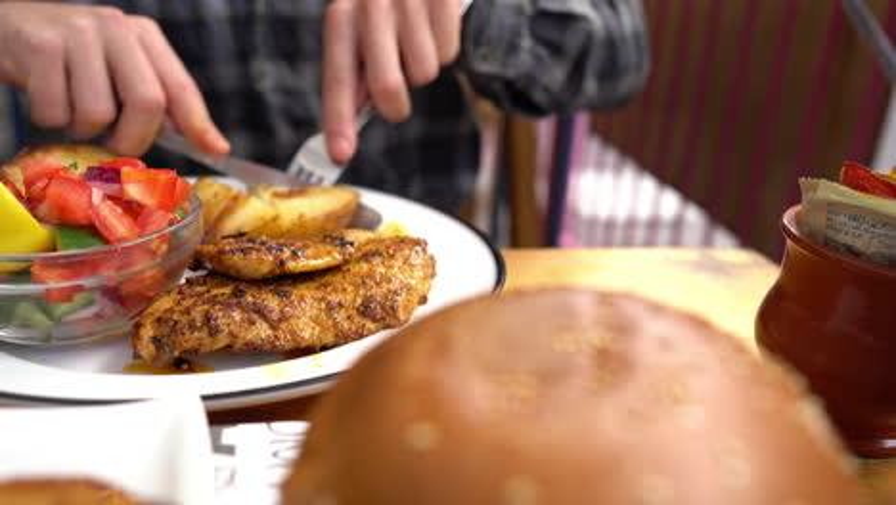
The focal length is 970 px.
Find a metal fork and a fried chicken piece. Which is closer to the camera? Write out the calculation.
Metal fork: at (320, 157), depth ~ 53.6 cm
Fried chicken piece: at (290, 307), depth ~ 38.7 cm
Depths: 38.7 < 53.6
Closer to the camera: fried chicken piece
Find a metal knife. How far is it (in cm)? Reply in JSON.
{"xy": [253, 173], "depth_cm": 52.7}
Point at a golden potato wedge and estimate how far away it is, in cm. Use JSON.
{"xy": [307, 209], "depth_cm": 48.6}
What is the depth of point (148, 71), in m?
0.502
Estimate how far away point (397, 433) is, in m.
0.217
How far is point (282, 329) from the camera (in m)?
0.380
